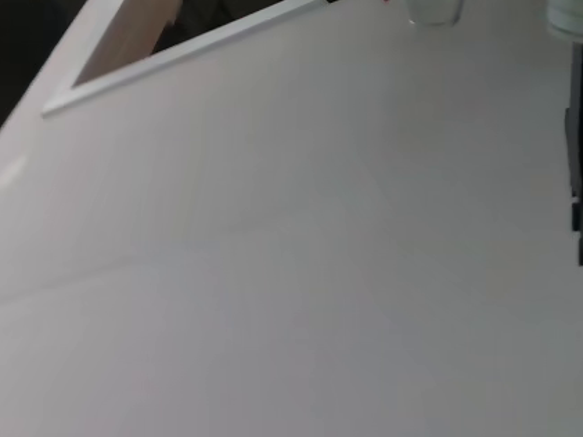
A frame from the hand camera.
the surface at column 65, row 349 depth (from camera) - 1039 millimeters
the table @ column 280, row 343 depth value - 854 millimeters
